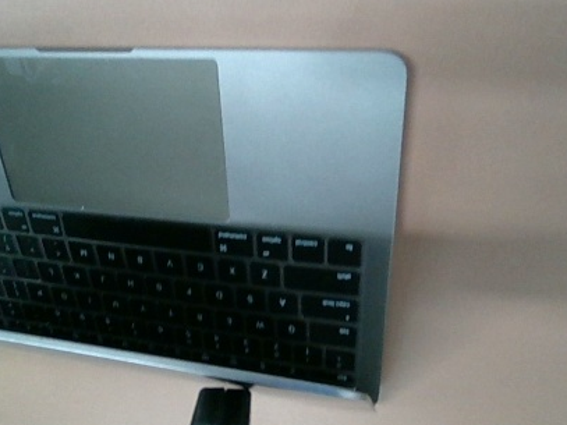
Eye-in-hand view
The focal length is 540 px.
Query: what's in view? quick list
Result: laptop, small black object, plain light surface
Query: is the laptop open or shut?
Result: open
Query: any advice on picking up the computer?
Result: hold it by the base, avoid pressing the keys
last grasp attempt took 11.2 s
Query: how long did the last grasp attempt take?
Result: 11.2 s
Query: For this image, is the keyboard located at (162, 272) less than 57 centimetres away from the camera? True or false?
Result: true
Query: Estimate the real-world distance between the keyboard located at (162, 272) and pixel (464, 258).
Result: 16.6 centimetres
